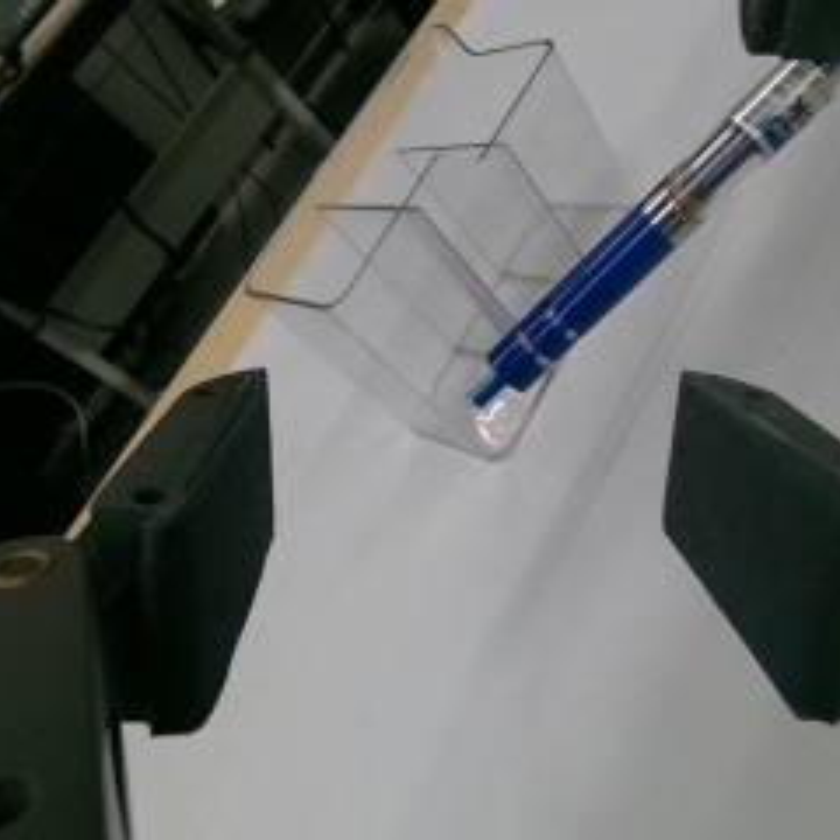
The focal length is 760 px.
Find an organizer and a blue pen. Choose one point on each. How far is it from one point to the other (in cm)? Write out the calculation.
Organizer: pixel (488, 197), depth ≈ 25.7 cm
Blue pen: pixel (792, 96), depth ≈ 13.8 cm
Gap across the image ≈ 4.9 cm
Depth gap = 25.7 - 13.8 = 11.9 cm
Distance = sqrt(gap across the image^2 + depth gap^2) = sqrt(4.9^2 + 11.9^2) = 12.9 cm
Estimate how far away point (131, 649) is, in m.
0.075
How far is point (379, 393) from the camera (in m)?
0.300
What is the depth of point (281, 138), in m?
2.226
